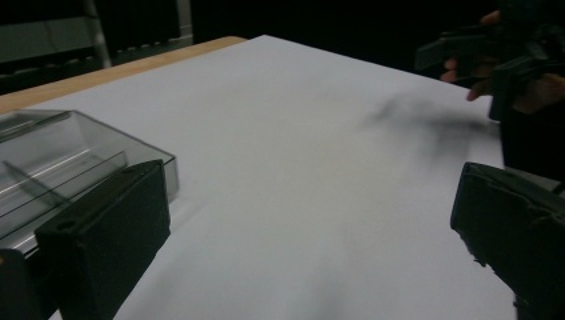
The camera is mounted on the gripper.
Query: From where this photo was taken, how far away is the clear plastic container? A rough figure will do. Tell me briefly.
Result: Roughly 10in from the viewpoint.
